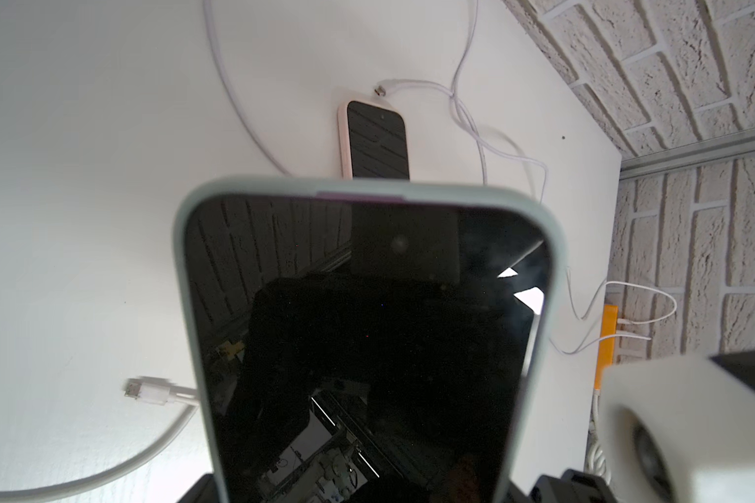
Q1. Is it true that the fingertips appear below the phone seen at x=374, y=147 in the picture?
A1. yes

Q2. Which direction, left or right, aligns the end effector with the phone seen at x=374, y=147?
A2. right

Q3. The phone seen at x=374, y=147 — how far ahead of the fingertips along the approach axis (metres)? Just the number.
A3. 0.268

